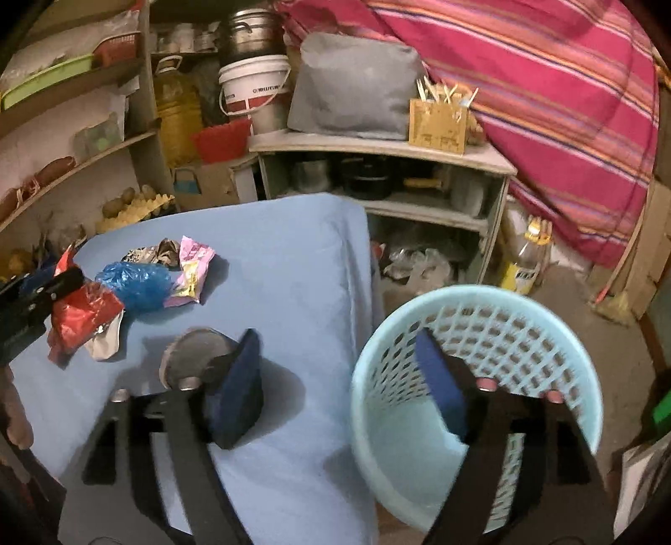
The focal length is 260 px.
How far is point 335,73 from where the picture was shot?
608 millimetres

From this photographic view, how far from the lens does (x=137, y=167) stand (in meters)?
0.80

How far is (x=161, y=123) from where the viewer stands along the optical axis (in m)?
0.70

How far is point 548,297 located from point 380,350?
1.15 meters

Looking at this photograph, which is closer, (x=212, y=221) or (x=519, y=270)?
(x=212, y=221)

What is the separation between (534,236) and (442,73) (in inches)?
26.40

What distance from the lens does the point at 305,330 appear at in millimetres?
249

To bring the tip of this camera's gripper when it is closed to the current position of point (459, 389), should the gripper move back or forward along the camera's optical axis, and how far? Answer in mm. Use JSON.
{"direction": "back", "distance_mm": 62}

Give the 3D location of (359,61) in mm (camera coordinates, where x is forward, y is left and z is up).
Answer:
(565, -69, 583)

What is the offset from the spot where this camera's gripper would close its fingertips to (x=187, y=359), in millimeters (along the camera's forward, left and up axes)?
(7, 94, -22)

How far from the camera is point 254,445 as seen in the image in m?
0.16

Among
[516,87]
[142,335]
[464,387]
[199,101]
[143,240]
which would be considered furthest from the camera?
[199,101]

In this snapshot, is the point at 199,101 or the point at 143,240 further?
the point at 199,101

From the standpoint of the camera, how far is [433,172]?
0.80 meters

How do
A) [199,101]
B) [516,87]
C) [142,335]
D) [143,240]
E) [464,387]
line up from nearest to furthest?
[464,387], [142,335], [143,240], [516,87], [199,101]

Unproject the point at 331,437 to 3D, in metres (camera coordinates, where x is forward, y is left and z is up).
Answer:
(0.163, 0.003, -0.127)

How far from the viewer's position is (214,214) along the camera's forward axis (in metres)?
0.48

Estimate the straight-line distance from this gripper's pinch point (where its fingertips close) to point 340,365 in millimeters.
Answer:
99

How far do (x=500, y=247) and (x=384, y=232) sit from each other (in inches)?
19.62

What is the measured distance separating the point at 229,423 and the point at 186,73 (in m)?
1.22

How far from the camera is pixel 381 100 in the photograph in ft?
2.00

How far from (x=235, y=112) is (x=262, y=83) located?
0.16 m

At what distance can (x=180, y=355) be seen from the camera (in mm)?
136

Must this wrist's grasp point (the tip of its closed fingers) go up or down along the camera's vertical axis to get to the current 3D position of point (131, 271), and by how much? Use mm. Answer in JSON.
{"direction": "up", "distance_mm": 31}

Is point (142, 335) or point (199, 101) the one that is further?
point (199, 101)

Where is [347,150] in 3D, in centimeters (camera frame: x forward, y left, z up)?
(64.7, -3.2, 31.1)

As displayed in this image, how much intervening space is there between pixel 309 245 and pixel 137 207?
0.84 m
